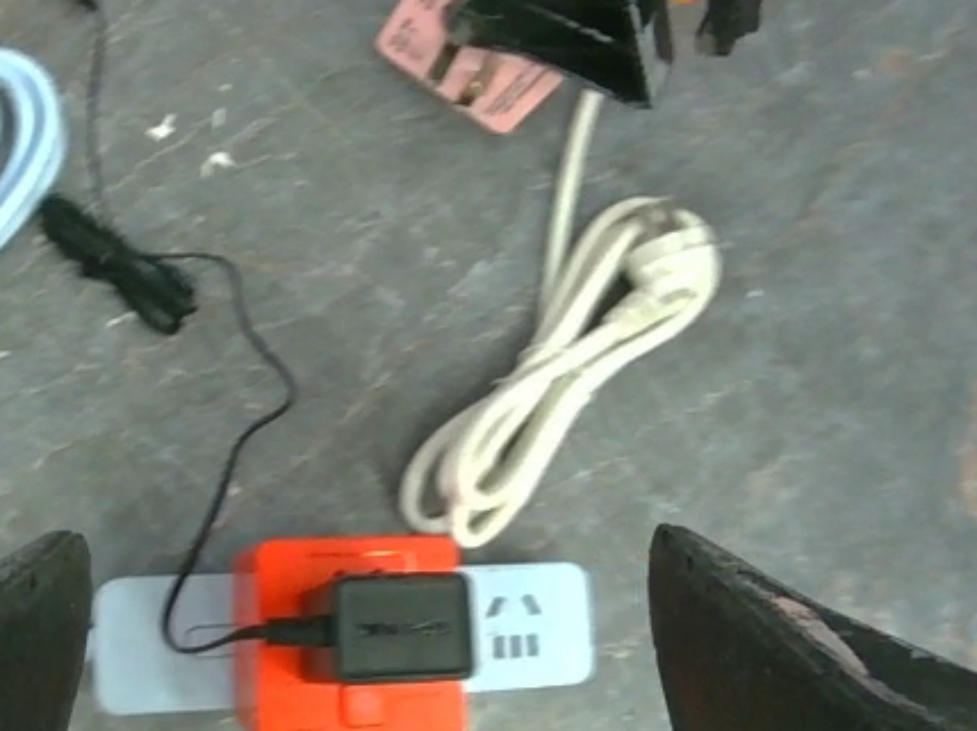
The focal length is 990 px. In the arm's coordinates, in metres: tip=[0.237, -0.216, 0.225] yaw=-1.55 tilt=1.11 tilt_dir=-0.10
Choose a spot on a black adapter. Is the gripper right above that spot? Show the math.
Black adapter: at (399, 641)
Spot straight below the gripper: (259, 592)
Error right in the picture ≈ 0.028 m
Error up in the picture ≈ -0.014 m
Picture right, in the arm's axes = (cos(yaw), sin(yaw)) = (cos(-1.55), sin(-1.55)) = (0.021, -1.000)
Picture up, in the arm's axes = (-sin(yaw), cos(yaw)) = (1.000, 0.021)
Move = error right * picture right + error up * picture up = 0.028 * (0.021, -1.000) + (-0.014) * (1.000, 0.021) = (-0.013, -0.028) m
New position = tip + move = (0.237, -0.216) + (-0.013, -0.028) = (0.224, -0.244) m
Distance to move = sqrt((-0.013)^2 + (-0.028)^2) = 0.031 m
Lined up (within 0.02 m)? 0.031 >= 0.02, so no
